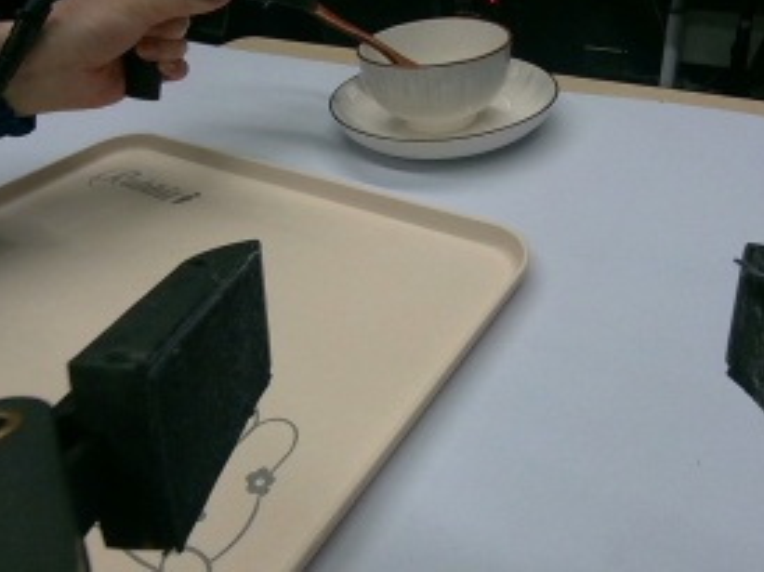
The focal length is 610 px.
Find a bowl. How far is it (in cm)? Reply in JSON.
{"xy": [436, 93], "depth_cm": 42.0}
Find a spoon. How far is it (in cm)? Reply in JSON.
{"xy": [358, 34], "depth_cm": 46.5}
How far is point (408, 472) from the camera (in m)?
0.236
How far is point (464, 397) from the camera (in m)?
0.264
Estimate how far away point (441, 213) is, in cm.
36.4
